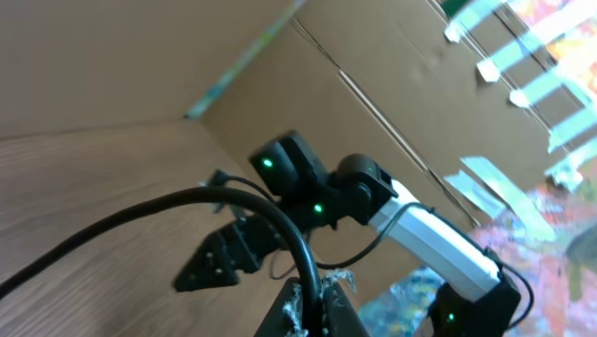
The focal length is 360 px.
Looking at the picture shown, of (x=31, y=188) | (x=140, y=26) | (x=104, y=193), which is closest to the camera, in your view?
(x=31, y=188)

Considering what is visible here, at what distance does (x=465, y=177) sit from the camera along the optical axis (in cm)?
102.9

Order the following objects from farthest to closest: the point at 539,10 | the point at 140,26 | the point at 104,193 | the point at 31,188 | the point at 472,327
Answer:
the point at 539,10 > the point at 104,193 > the point at 140,26 > the point at 31,188 > the point at 472,327

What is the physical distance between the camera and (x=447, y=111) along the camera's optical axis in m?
1.002

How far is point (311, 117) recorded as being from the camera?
110.4 cm

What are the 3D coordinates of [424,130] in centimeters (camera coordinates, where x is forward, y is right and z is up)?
(103.0, 36.7, 11.1)

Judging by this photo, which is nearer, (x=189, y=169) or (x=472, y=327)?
(x=472, y=327)

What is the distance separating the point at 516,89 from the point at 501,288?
2.366 feet

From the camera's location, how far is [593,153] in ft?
3.019

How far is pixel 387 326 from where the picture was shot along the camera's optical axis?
1164 millimetres

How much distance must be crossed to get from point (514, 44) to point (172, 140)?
954 mm

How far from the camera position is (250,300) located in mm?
802

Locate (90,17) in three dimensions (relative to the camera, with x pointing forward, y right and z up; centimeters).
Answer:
(56.4, -31.6, 23.0)

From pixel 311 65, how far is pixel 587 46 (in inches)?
28.53

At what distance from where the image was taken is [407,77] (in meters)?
1.009

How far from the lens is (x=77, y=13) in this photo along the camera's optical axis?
0.542m

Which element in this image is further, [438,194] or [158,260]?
[438,194]

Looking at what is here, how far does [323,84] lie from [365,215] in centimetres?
70.7

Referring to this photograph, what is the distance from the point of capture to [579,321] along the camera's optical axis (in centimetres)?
101.3

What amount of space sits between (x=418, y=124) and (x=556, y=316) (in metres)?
0.711

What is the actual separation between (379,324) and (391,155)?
55.8 centimetres

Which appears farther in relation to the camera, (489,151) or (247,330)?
(489,151)

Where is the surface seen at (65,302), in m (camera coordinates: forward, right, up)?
(0.530, -0.332, -0.191)
